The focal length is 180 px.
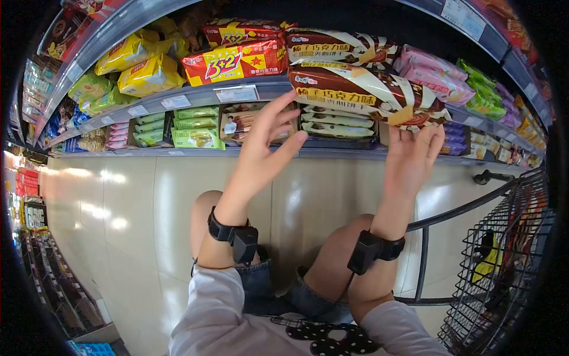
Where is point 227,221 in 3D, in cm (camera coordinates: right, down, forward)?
(-7.8, 7.6, 24.1)

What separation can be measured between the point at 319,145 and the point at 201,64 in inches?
15.49

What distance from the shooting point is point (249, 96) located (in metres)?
0.32

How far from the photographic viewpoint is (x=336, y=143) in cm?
52.5

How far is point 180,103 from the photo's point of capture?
0.32 meters

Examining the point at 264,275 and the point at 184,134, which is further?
the point at 184,134

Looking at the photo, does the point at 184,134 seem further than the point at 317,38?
Yes

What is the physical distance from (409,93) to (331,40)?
0.515ft

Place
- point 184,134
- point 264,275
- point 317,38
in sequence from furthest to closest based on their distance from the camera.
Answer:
1. point 184,134
2. point 264,275
3. point 317,38

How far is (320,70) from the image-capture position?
0.17m

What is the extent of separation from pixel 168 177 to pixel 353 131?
2016 mm

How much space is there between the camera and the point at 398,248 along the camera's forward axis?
0.22 meters

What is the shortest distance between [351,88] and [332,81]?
2.2 cm

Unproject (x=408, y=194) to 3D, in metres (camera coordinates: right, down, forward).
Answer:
(0.159, 0.034, 0.190)

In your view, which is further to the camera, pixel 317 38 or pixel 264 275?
pixel 264 275

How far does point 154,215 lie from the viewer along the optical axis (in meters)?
2.11

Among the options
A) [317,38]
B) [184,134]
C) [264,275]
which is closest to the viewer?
[317,38]

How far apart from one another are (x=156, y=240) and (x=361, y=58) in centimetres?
332.8

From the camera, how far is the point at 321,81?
176 mm

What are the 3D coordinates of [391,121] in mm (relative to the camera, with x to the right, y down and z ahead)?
(129, -54, 184)

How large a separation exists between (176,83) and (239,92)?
12.6cm

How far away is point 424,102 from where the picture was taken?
0.14 m

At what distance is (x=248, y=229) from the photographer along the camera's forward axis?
239 millimetres
